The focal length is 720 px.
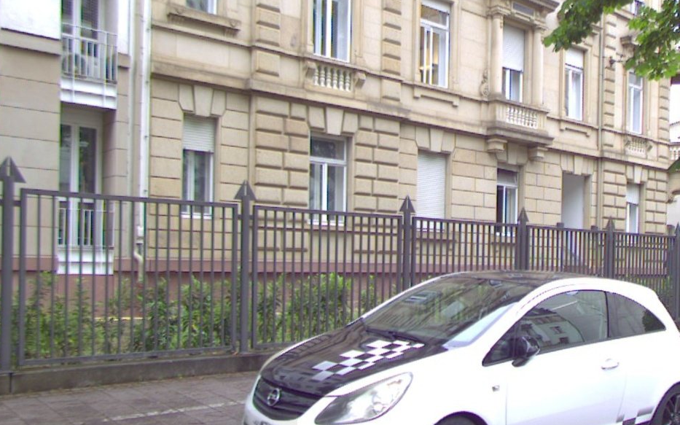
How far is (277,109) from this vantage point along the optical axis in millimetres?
15825

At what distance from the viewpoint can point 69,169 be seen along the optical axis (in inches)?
565

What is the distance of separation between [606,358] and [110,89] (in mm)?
11361

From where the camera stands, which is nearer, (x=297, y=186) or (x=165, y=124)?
(x=165, y=124)

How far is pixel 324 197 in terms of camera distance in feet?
67.8

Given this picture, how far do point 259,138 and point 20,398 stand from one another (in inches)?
362

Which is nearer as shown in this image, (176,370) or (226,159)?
(176,370)

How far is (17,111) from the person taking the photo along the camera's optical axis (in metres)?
13.2

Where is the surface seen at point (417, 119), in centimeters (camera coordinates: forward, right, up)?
(1819, 197, 223)

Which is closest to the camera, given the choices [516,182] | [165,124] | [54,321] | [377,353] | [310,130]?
[377,353]

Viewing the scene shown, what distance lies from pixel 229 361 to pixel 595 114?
17.6m

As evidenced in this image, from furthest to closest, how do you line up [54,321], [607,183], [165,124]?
[607,183] > [165,124] > [54,321]

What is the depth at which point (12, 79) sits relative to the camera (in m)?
13.1

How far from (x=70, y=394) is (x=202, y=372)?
5.09 ft

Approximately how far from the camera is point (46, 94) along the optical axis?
13.4 m

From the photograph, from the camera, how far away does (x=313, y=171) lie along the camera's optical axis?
1694cm

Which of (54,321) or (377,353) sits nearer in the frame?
(377,353)

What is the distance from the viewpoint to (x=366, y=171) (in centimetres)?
1710

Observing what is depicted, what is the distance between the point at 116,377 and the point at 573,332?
4.88 meters

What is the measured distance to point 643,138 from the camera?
24.1 m

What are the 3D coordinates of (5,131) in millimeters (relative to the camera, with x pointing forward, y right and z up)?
(13034, -5552, 1280)

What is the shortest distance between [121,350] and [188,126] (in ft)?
21.3

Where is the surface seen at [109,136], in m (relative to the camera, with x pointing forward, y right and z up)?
(14.25, -4.24, 1.34)
